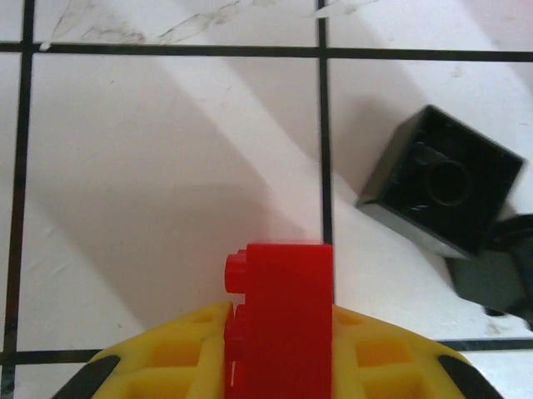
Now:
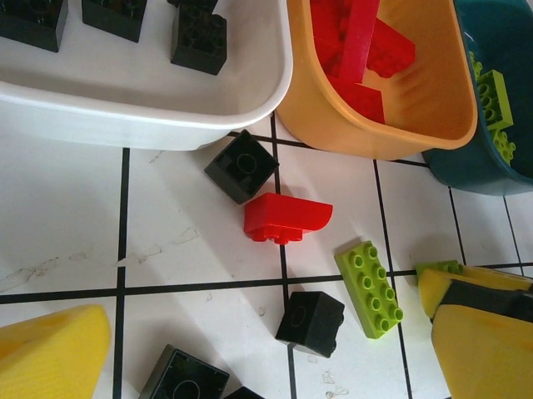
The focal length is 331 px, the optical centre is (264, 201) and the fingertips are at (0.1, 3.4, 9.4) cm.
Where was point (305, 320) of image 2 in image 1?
out of view
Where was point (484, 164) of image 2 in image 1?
out of view
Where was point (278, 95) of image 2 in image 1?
out of view
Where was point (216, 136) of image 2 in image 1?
out of view
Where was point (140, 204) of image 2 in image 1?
out of view
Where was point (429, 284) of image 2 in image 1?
out of view
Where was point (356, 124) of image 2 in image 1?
out of view
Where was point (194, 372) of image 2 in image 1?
[460, 151]
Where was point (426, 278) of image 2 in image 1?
out of view
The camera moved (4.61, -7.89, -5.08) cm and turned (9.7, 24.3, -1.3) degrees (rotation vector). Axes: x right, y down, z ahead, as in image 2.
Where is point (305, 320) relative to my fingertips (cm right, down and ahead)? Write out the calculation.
Match in image 1: out of view, so can't triangulate
Depth ≈ 18.6 cm
Right of the camera = (x - centre x) * depth / focal length = (305 - 264) * 18.6 / 331 = 2.3 cm
Down from the camera = (y - centre y) * depth / focal length = (320 - 201) * 18.6 / 331 = 6.7 cm
From the fingertips = (right, down, depth) - fingertips = (2.3, 6.7, 18.6) - (0.1, 3.4, 9.4) = (2.2, 3.3, 9.2) cm
Between the fingers? no
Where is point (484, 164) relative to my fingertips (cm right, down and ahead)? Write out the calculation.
Match in image 1: out of view, so can't triangulate
Depth ≈ 26.2 cm
Right of the camera ≈ 17.6 cm
Down from the camera ≈ -3.0 cm
From the fingertips = (right, down, depth) - fingertips = (17.6, -3.0, 26.2) - (0.1, 3.4, 9.4) = (17.5, -6.4, 16.8) cm
Between the fingers? no
